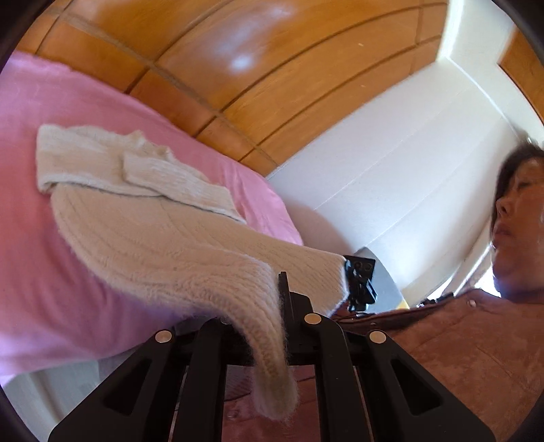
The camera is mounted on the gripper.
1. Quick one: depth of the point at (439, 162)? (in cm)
102.6 cm.
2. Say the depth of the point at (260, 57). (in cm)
59.1 cm.
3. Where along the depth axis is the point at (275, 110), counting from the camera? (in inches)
36.2 in.
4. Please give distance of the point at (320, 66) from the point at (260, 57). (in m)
0.334 m.
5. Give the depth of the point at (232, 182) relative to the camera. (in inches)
31.2 in.
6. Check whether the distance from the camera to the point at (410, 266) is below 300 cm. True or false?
True.
